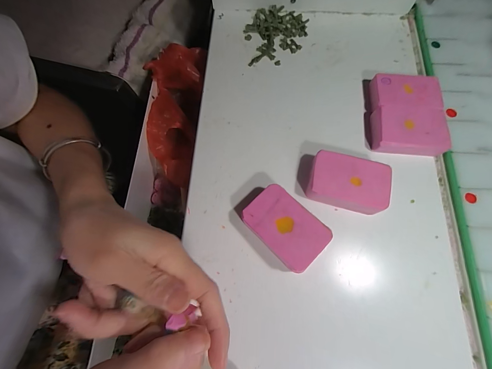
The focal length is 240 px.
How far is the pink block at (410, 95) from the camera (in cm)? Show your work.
Endpoints: (369, 93), (441, 90)
True span ≈ 7.8 cm
Span in pixels = sqrt((441 - 369)^2 + (93 - 90)^2) = 72 px
Depth = focal length * true span / span in pixels = 240 * 7.8 / 72 = 26.0 cm
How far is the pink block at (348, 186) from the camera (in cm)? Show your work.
Endpoints: (310, 172), (391, 192)
True span ≈ 8.0 cm
Span in pixels = sqrt((391 - 310)^2 + (192 - 172)^2) = 83 px
Depth = focal length * true span / span in pixels = 240 * 8.0 / 83 = 23.1 cm
